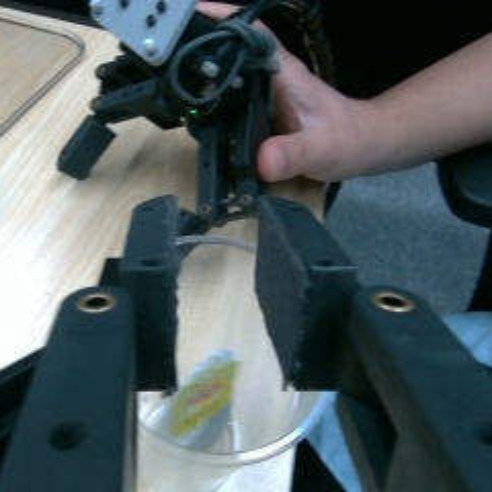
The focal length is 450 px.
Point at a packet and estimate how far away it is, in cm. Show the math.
Position in the image: (203, 394)
Edge pixels: (171, 441), (241, 364)
Size in the image = √((241 - 171)² + (441 - 364)²) = 104 px
Real size ≈ 5.0 cm
Depth = focal length × real size / size in the image = 450 × 5.0 / 104 = 21.6 cm
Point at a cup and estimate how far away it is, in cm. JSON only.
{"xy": [228, 425], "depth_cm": 19.9}
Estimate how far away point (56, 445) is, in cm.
5.3
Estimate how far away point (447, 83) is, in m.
0.291
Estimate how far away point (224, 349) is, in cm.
22.5
